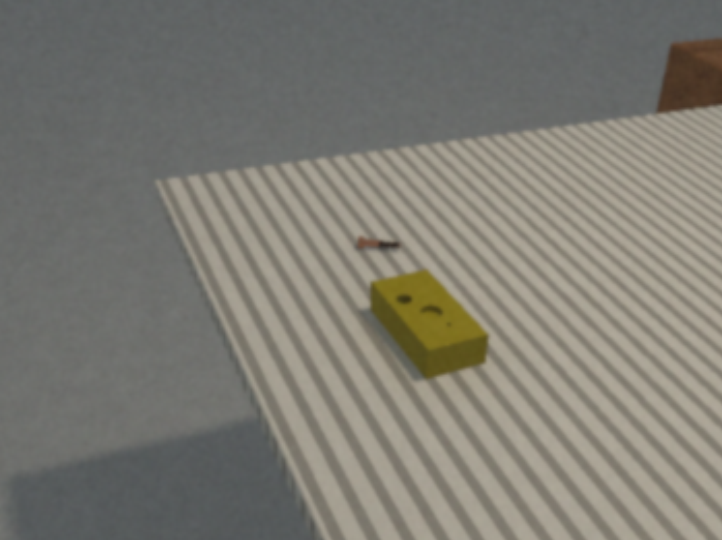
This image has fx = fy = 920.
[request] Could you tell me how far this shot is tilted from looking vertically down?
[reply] 58°
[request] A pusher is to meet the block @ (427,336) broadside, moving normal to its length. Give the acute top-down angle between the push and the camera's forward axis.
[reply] 66°
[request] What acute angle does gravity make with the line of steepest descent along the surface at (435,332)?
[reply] 90°
